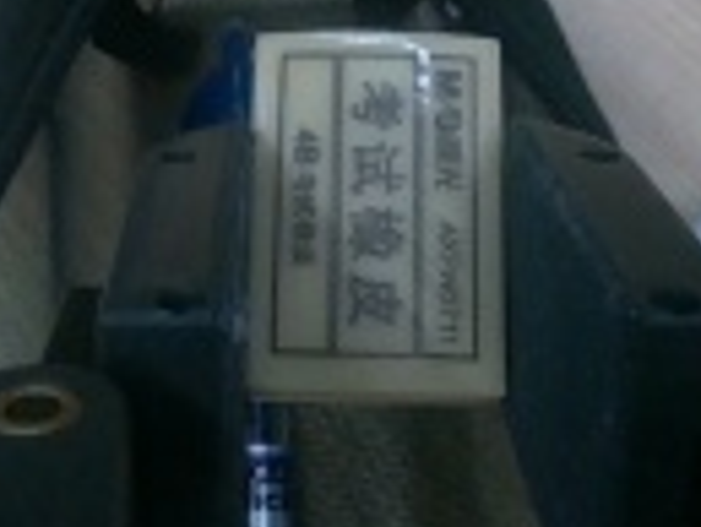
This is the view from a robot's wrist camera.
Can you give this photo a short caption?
A white eraser with Chinese writing is held in a dark robot gripper.
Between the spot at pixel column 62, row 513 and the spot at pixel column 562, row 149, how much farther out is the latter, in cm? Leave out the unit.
3.4
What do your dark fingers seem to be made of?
Hard plastic
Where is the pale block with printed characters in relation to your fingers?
Between your two fingers
